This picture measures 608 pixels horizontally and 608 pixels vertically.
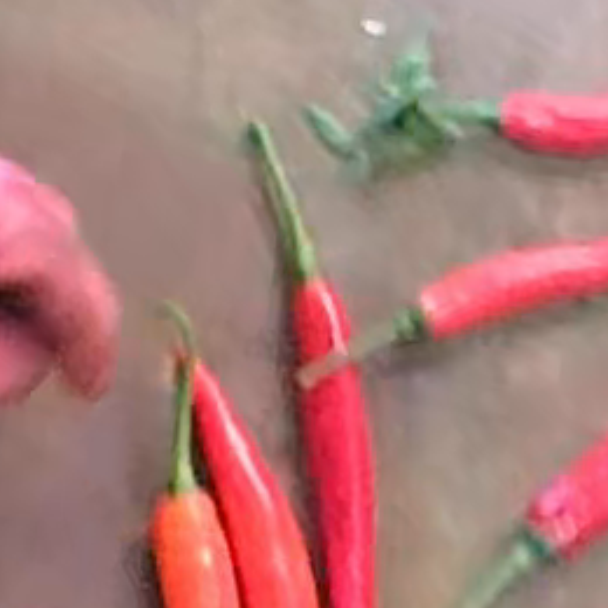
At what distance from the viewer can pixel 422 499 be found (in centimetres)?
49.5

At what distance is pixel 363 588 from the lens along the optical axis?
472mm

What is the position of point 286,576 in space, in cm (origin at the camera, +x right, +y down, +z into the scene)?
(-0.5, 7.8, 46.4)

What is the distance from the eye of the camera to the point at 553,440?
0.51 meters

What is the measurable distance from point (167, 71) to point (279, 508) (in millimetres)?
157

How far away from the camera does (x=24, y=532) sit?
47.4cm

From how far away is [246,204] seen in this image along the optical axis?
0.52 m

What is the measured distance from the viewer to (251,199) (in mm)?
521

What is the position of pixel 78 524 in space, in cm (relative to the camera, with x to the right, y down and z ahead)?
(-6.7, 6.6, 47.5)

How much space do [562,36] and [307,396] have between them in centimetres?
16.4

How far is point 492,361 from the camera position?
0.51m

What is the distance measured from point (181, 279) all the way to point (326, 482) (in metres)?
0.08

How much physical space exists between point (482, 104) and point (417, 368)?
0.09 meters

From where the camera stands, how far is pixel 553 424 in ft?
1.66

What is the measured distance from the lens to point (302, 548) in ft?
1.53

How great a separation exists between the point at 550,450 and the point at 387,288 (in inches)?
2.81

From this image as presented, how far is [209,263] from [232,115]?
54 mm

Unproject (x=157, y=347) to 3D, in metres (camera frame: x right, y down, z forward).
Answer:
(-0.045, 0.013, 0.489)
